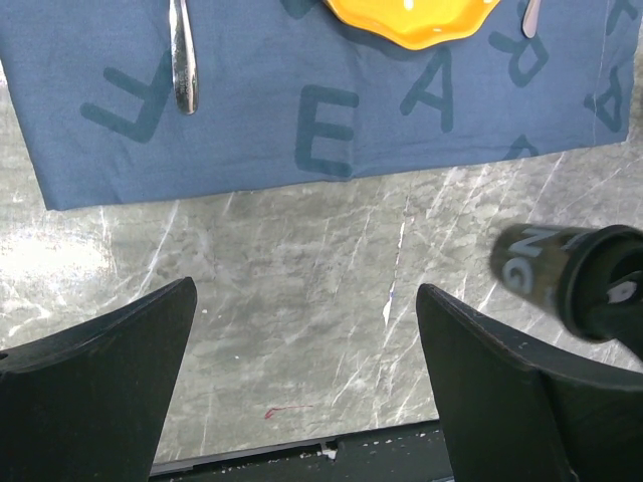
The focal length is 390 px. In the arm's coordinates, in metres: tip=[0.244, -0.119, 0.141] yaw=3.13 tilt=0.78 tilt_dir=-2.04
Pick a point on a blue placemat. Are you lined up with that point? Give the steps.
Blue placemat: at (311, 97)
Going straight down, the gripper lands at: (234, 234)
Offset right in the picture ≈ 0.052 m
Offset up in the picture ≈ 0.091 m
Picture right, in the arm's axes = (cos(yaw), sin(yaw)) = (cos(3.13), sin(3.13)) = (-1.000, 0.012)
Picture up, in the arm's axes = (-sin(yaw), cos(yaw)) = (-0.012, -1.000)
Move = offset right · picture right + offset up · picture up = 0.052 · (-1.000, 0.012) + 0.091 · (-0.012, -1.000) = (-0.053, -0.090) m
Goal = tip + move = (0.244, -0.119) + (-0.053, -0.090) = (0.191, -0.209) m
Length of the move = √((-0.053)² + (-0.090)²) = 0.104 m
Lined up (within 0.02 m)? 0.104 ≥ 0.02, so no
